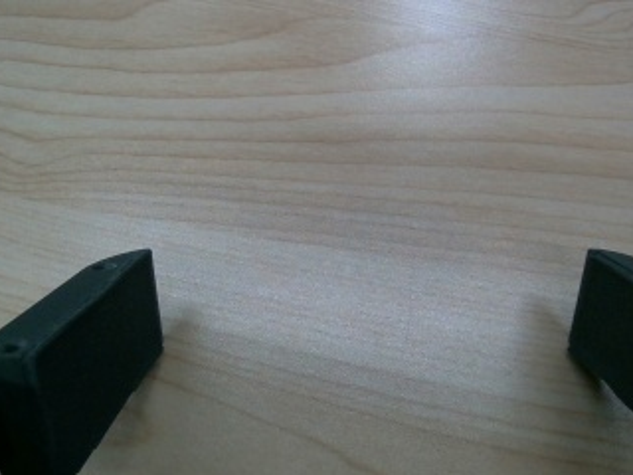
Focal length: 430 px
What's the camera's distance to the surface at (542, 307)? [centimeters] 10.0
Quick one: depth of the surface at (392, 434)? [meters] 0.089
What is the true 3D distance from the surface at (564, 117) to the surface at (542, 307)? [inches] 2.4
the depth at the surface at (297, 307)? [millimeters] 102
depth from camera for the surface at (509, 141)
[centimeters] 12.2
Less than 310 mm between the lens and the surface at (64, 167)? Yes
